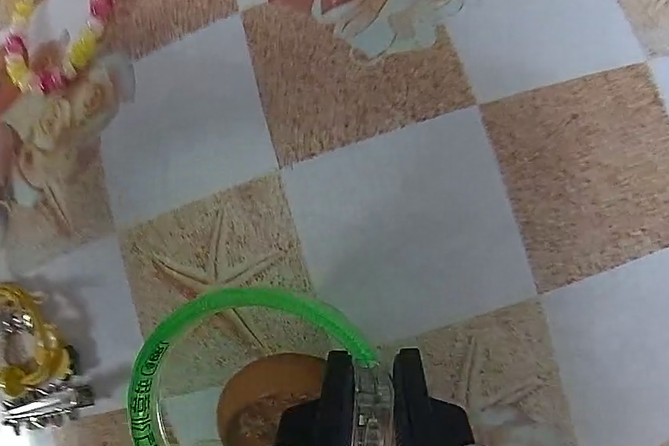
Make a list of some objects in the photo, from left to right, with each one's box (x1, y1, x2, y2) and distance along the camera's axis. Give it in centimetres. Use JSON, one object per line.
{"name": "small brown square", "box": [120, 174, 329, 392], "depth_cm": 15.4}
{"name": "small brown square", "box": [243, 5, 473, 166], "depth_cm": 15.4}

